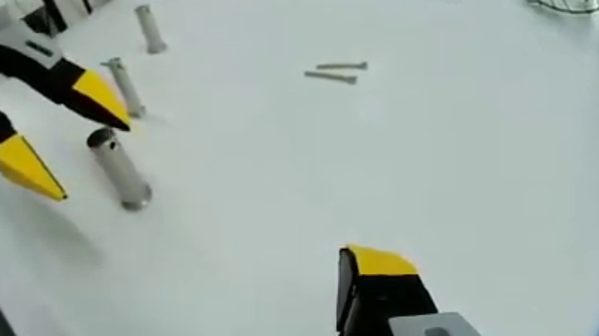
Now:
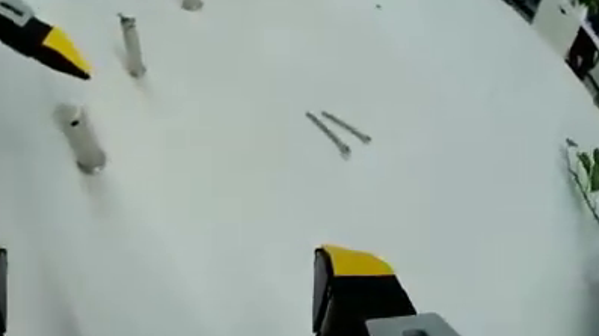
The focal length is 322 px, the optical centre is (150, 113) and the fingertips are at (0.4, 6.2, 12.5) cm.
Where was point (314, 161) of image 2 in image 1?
[325, 104]
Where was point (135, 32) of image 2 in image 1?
[126, 68]
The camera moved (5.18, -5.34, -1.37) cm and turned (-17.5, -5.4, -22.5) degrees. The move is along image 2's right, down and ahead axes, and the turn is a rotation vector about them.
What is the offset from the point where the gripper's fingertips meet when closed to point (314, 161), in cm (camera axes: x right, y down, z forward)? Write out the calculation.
In image 1: (325, 104)
Lens distortion: too large to triangulate
Depth by eye: about 23.2 cm
Right of the camera: about 13.1 cm
Down from the camera: about 3.9 cm
From the fingertips = (right, down, depth) - fingertips = (13.1, 3.9, 23.2) - (0.4, 6.2, 12.5) = (12.7, -2.3, 10.7) cm
Would closing now pinch that exact spot? no
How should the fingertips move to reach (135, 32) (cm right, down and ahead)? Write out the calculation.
In image 1: (126, 68)
Lens distortion: small
With the camera's turn undone = (126, 68) rotated by (17.5, 5.4, 22.5) degrees = (196, -38)
Shift in y = -38 - 32 = -70 px
Pixels from centre = -38 - 113 = -151 px
Depth = (focal length * move down - pixels from centre * move ahead) / shift = (322 * (-5.34) - (-151) * (-1.37)) / (-70) = (-1719.48 - 206.87) / (-70) = -1926.35 / (-70) = 27.5 cm
Right of the camera: about -1.4 cm
Down from the camera: about -7.1 cm
From the fingertips = (right, down, depth) - fingertips = (-1.4, -7.1, 27.5) - (0.4, 6.2, 12.5) = (-1.8, -13.3, 15.0) cm
Would closing now pinch that exact spot? no
